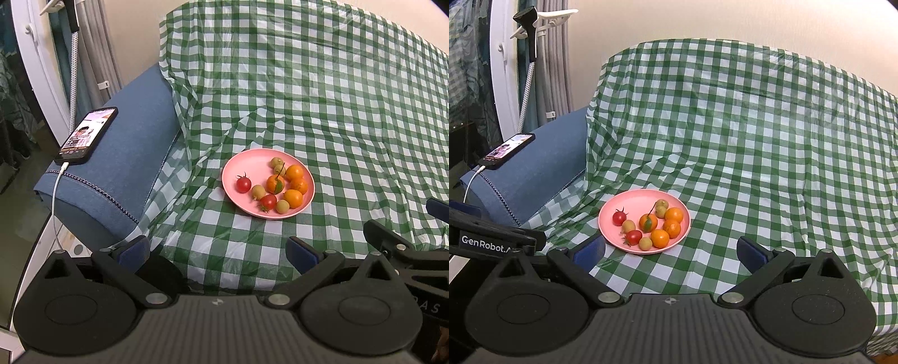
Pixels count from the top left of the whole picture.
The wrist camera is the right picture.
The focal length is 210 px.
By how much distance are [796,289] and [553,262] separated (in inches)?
3.69

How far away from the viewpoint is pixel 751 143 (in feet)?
2.154

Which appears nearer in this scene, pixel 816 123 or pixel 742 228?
pixel 742 228

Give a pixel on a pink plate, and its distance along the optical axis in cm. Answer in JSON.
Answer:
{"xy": [634, 201], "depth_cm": 50.3}

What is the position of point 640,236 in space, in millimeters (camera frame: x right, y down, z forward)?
(-62, 96, 399)

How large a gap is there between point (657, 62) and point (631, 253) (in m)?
0.673

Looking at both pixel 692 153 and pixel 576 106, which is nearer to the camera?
pixel 692 153

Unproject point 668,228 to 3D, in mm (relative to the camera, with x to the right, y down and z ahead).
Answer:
(-6, 81, 411)

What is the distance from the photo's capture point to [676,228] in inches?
16.27

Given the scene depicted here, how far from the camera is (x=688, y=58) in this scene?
0.667 m

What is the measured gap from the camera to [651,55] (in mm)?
692

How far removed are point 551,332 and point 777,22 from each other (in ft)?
3.334

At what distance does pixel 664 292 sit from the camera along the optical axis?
323 millimetres

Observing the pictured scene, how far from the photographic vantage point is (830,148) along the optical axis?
0.576 m

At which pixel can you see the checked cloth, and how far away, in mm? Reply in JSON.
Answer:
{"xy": [757, 140], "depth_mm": 654}

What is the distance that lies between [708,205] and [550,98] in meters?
0.929

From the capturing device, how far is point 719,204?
526mm

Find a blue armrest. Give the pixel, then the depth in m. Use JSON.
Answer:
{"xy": [533, 179], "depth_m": 0.385}

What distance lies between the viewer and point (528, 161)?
388 mm

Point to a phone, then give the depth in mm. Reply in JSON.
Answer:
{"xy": [506, 151], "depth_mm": 359}

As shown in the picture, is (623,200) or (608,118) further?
(608,118)
